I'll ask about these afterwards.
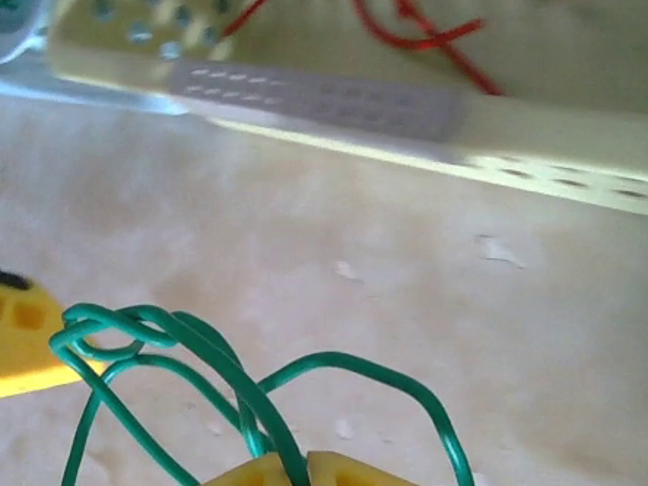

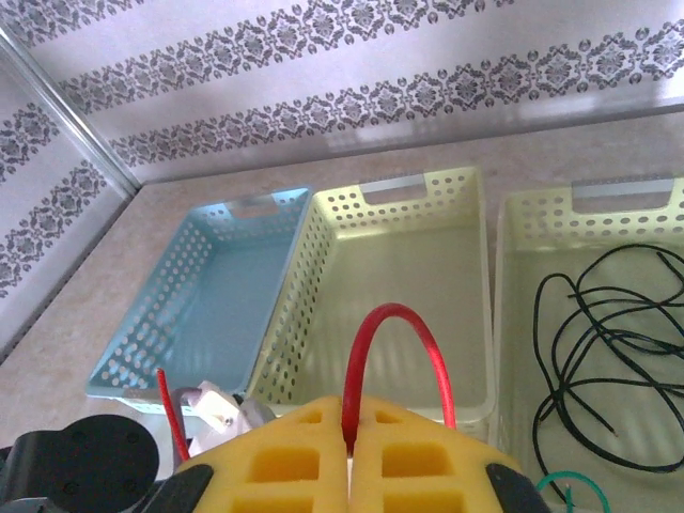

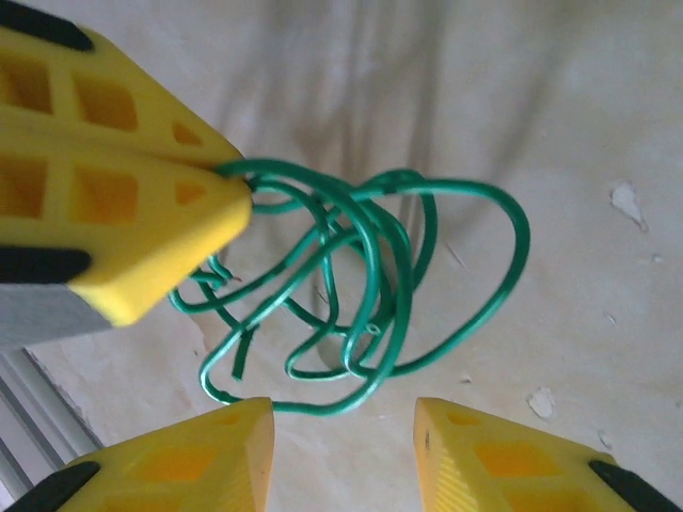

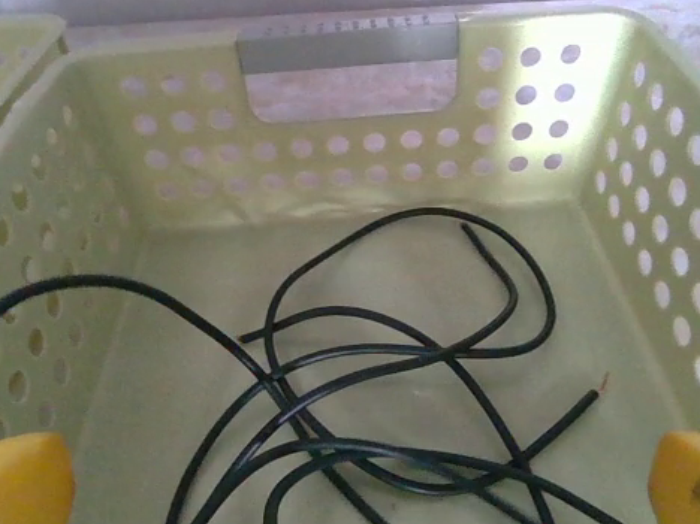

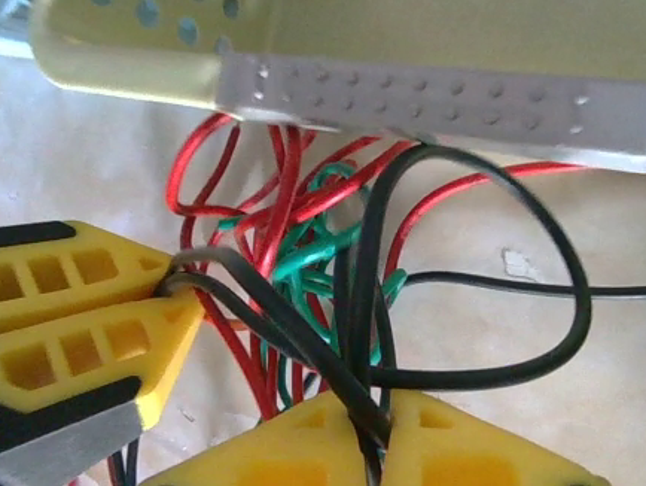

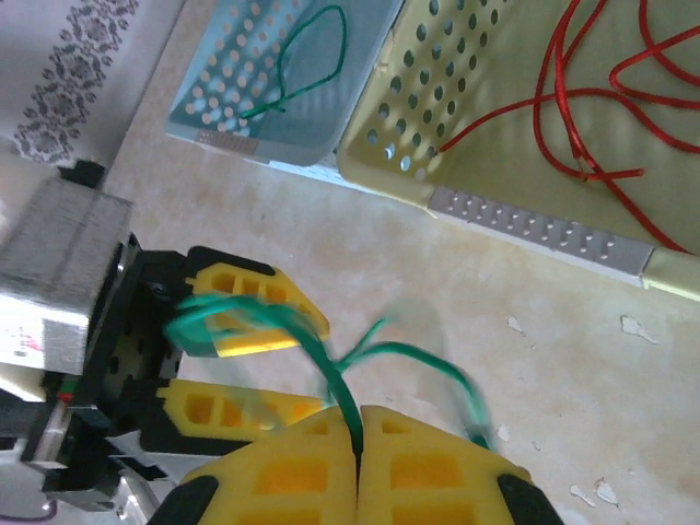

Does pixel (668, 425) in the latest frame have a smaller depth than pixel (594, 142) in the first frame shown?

No.

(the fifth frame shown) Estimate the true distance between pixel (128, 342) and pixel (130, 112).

12.4 cm.

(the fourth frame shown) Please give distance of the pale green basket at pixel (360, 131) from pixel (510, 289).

8.3 cm.

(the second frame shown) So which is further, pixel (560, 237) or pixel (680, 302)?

Pixel (560, 237).

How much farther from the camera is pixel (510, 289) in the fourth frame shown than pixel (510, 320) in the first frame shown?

3.7 cm.

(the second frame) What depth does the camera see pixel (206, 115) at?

76.3 cm.

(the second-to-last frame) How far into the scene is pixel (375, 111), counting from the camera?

9.7 cm.

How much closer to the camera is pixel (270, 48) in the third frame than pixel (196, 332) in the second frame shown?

42.2 cm.

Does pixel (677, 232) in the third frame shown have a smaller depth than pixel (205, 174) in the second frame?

Yes.

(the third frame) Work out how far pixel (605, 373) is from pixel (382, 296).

5.9 cm.

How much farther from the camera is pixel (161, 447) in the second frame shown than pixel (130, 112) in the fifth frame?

21.5 cm.

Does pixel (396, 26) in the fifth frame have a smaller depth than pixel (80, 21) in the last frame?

Yes.

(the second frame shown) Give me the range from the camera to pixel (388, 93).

64.0 cm.

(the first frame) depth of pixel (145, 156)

26.8 cm.

